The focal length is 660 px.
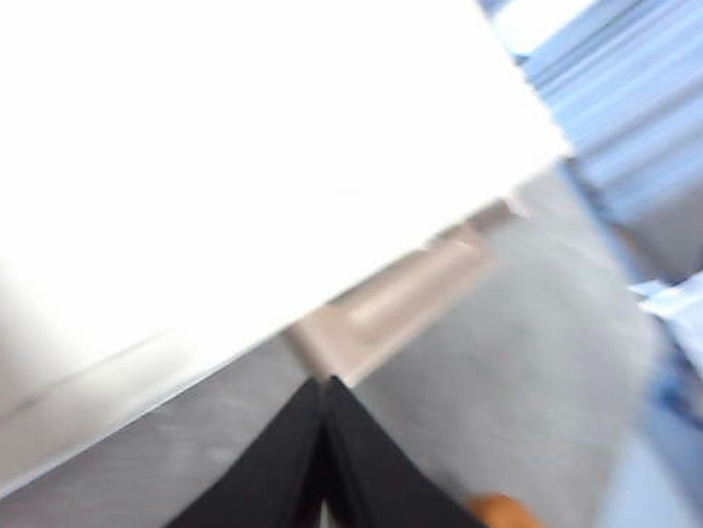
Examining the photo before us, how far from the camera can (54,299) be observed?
5.88 inches

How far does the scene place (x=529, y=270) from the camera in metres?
0.783

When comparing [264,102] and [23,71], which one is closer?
[23,71]

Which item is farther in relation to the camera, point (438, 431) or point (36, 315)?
point (438, 431)

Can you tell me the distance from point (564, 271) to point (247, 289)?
0.728m

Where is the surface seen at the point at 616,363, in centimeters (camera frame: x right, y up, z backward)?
(32.2, -12.0, -82.6)

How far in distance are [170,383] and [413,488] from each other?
0.097m

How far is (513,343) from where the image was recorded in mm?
682

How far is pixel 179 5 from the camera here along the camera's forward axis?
0.208 m

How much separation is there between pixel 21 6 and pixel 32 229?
0.068 m

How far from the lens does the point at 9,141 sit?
0.520 feet

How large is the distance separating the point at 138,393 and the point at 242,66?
0.113 m

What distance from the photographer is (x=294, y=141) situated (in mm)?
215

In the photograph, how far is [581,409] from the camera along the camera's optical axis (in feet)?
2.337

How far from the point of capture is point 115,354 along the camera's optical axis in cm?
15.3

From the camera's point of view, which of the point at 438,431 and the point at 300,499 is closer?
the point at 300,499

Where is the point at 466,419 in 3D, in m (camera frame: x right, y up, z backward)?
(0.096, -0.131, -0.568)

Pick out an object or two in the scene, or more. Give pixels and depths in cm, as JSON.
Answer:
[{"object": "handle", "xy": [393, 308], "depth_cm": 23.6}]
